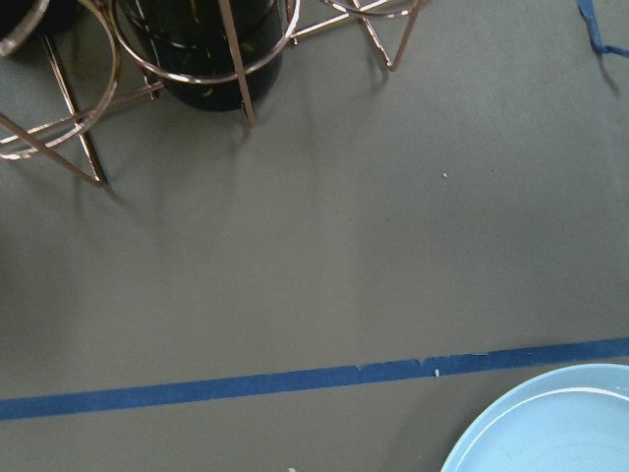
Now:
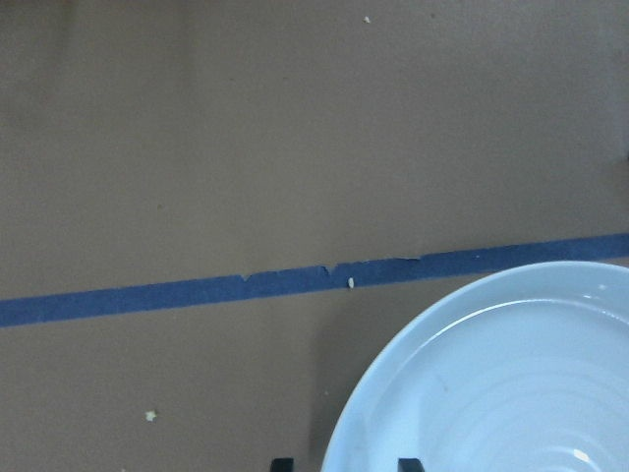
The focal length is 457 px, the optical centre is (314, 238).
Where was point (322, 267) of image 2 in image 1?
[415, 361]
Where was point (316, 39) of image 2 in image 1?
[408, 189]
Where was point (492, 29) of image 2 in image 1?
[536, 180]
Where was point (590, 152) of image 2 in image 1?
[611, 274]
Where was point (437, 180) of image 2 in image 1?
[498, 295]
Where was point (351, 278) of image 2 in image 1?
[437, 369]
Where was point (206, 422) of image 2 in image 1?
out of view
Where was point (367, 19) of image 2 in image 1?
[445, 174]
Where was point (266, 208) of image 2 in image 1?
[374, 316]
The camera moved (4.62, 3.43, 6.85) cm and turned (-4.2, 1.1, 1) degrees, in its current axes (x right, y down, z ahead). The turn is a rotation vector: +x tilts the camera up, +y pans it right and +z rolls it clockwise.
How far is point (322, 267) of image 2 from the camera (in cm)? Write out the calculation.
Same point in image 1: (415, 361)
Lens distortion: small
Corrected for the turn = (415, 361) rotated by (4.2, -1.1, -1) degrees = (406, 324)
Shift in x = 406 - 322 = 84 px
Pixels from centre = 406 - 314 = 92 px
Depth = (focal length * move right - pixels from centre * move ahead) / shift = (457 * 4.62 - 92 * 6.85) / 84 = (2111.34 - 630.2) / 84 = 1481.14 / 84 = 17.6 cm
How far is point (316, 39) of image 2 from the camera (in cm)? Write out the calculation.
Same point in image 1: (408, 189)
Lens distortion: small
Corrected for the turn = (408, 189) rotated by (4.2, -1.1, -1) degrees = (399, 153)
Shift in y = 153 - 39 = 114 px
Pixels from centre = 153 - 238 = -85 px
Depth = (focal length * move down - pixels from centre * move ahead) / shift = (457 * 3.43 - (-85) * 6.85) / 114 = (1567.51 - (-582.25)) / 114 = 2149.76 / 114 = 18.9 cm
